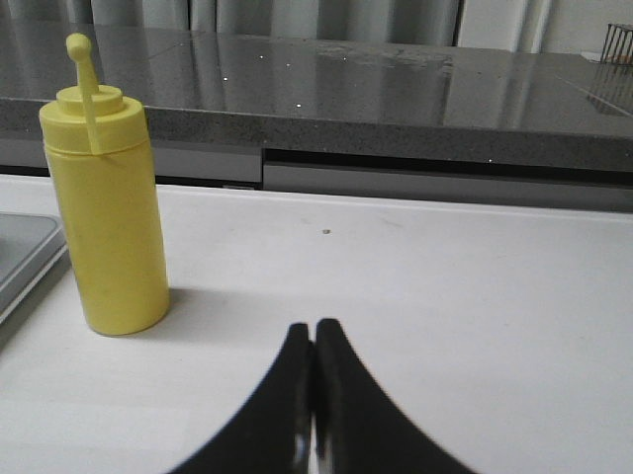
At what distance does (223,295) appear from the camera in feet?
1.343

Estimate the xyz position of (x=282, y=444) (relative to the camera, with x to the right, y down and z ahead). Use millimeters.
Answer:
(-4, 30, 67)

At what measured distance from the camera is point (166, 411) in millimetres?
304

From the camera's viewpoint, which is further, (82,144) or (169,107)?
(169,107)

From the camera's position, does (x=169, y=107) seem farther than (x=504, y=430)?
Yes

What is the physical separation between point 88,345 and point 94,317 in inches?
0.77

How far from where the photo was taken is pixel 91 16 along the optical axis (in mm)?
1097

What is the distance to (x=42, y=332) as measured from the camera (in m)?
0.360

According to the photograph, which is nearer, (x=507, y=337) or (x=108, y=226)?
(x=108, y=226)

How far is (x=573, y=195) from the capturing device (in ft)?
1.924

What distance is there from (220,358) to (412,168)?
35.3 cm

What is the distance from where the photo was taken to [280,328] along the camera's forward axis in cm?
37.8

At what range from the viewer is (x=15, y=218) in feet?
1.432

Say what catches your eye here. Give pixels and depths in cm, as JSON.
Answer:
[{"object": "bottle", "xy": [107, 213], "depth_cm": 30.9}]

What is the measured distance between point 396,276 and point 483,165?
0.751ft

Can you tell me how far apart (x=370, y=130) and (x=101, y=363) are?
356 millimetres

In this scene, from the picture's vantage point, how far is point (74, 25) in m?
1.067

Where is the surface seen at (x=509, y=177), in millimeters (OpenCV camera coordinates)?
(236, -58, 589)
